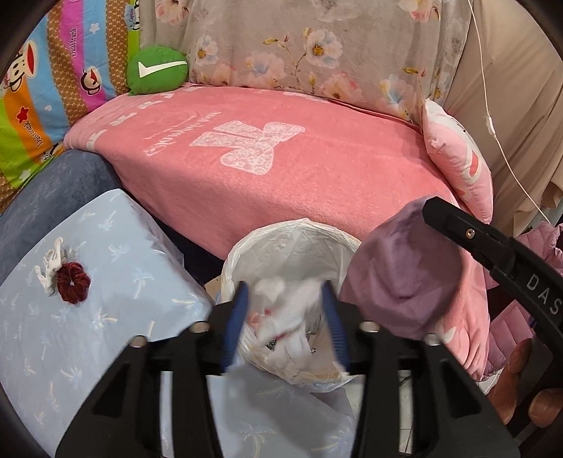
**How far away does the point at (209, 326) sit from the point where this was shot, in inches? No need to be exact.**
Its depth is about 3 inches.

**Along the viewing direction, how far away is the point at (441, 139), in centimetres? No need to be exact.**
That's 42 centimetres.

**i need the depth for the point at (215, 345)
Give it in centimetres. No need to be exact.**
Approximately 7 centimetres.

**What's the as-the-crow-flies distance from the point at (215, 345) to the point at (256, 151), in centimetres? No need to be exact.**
Roughly 43 centimetres.

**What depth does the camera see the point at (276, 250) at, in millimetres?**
376 millimetres, roughly.

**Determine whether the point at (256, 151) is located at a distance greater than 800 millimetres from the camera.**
no

